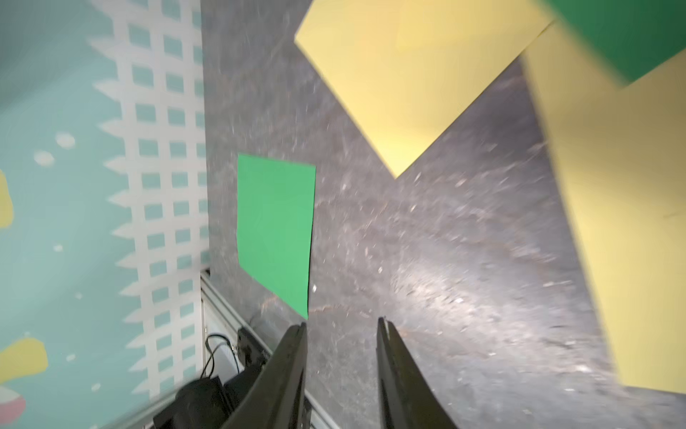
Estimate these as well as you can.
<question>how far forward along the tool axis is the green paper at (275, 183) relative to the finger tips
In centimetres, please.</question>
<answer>25 centimetres in the pointing direction.</answer>
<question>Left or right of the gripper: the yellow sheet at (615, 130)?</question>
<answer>Going by the photo, right.</answer>
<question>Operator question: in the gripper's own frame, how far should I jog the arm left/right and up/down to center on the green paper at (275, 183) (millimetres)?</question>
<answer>It's 90 millimetres left and 33 millimetres down in the gripper's frame.</answer>
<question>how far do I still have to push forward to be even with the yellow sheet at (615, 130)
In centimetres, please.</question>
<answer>That'd be 7 centimetres.</answer>
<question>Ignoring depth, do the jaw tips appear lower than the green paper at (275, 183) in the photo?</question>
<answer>Yes.</answer>
